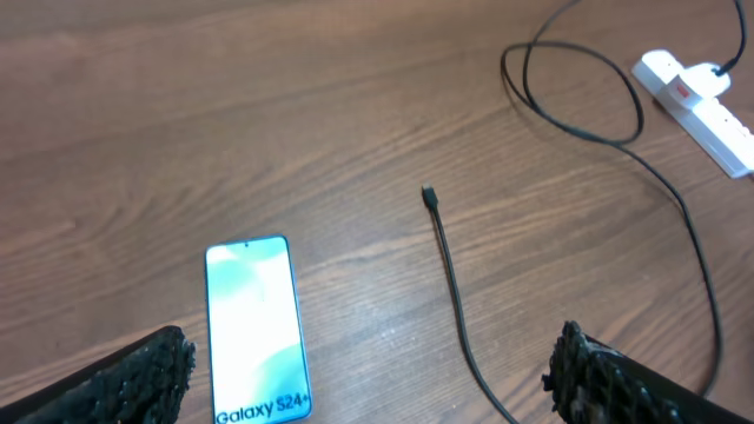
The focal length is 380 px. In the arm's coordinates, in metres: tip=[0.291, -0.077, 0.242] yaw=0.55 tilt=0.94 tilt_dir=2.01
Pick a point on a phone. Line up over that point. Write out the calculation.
Phone: pixel (257, 352)
Spot straight below the gripper: (329, 391)
Gap right in the image: about -0.060 m
Gap up in the image: about 0.028 m
Image right, in the arm's axes = (cos(yaw), sin(yaw)) = (cos(0.55), sin(0.55)) = (0.853, 0.523)
Image up, in the arm's axes = (-sin(yaw), cos(yaw)) = (-0.523, 0.853)
Move = gap right * image right + gap up * image up = -0.060 * (0.853, 0.523) + 0.028 * (-0.523, 0.853) = (-0.066, -0.007) m
New position = tip + move = (0.291, -0.077) + (-0.066, -0.007) = (0.225, -0.084) m
Distance to move = sqrt((-0.066)^2 + (-0.007)^2) = 0.066 m
Lined up before moving (within 0.02 m)? 0.066 >= 0.02, so no
